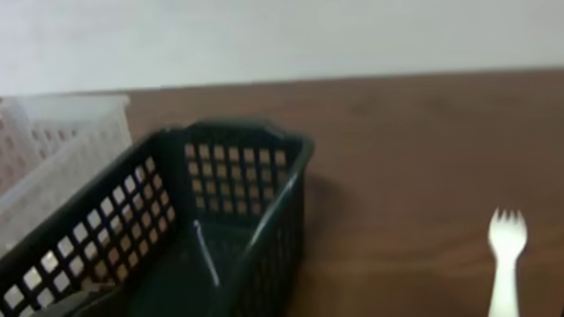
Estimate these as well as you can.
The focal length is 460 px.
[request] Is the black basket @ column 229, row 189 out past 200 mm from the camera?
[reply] Yes.
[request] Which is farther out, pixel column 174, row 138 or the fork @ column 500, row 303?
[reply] Pixel column 174, row 138.
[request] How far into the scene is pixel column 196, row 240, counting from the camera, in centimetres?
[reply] 36.6 cm.
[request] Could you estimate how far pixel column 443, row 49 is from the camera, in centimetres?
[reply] 56.2 cm.
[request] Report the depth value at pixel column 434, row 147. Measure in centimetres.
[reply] The depth is 43.6 cm.
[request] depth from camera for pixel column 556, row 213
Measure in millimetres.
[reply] Estimated at 332 mm.
